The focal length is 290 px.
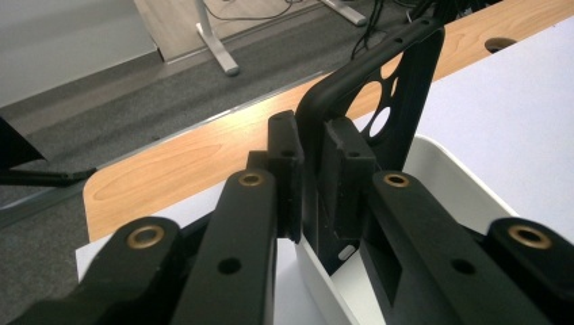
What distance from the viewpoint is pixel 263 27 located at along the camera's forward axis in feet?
5.556

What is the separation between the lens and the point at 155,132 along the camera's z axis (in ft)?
4.062

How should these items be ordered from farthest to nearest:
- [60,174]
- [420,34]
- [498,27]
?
1. [60,174]
2. [498,27]
3. [420,34]

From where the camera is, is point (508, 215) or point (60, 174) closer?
point (508, 215)

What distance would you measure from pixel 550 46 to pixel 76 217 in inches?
50.31

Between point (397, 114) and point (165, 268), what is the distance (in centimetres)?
12.7

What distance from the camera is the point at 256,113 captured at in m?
0.356

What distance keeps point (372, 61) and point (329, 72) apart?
4.502 feet

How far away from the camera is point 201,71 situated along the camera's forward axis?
1.476 meters

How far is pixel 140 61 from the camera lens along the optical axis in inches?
60.99

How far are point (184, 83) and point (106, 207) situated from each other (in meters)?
1.254

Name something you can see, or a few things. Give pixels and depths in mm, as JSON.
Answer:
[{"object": "case", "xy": [408, 88], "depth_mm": 135}]

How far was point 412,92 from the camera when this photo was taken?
0.136 metres

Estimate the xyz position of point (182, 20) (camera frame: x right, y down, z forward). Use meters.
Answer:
(-0.635, -0.865, 1.786)

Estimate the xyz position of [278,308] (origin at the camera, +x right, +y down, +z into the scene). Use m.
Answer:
(-0.005, 0.103, 0.205)

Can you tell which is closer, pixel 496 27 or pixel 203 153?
pixel 203 153

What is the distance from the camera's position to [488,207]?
148 millimetres

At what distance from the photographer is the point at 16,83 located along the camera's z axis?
52.85 inches
